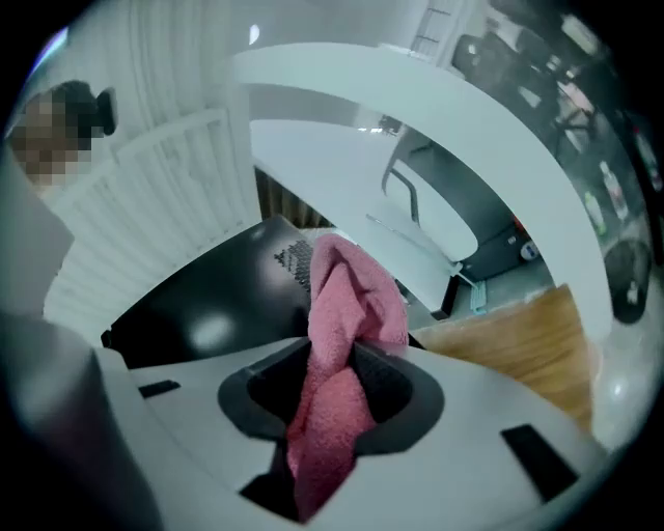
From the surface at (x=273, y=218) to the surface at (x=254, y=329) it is 7.8 inches.
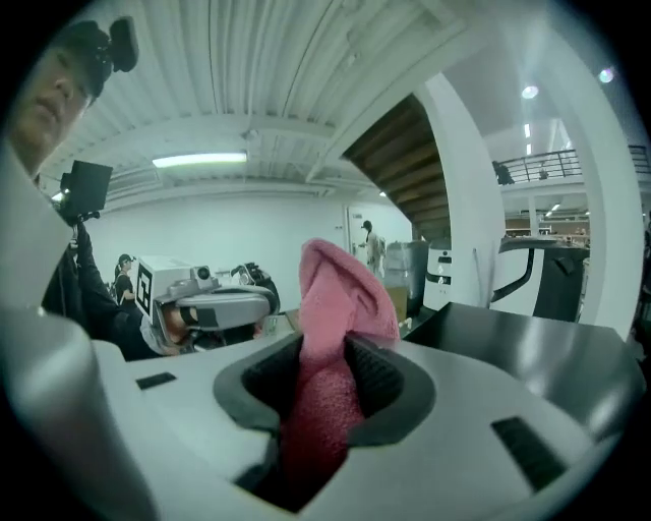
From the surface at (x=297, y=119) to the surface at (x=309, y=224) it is 82.2 inches.
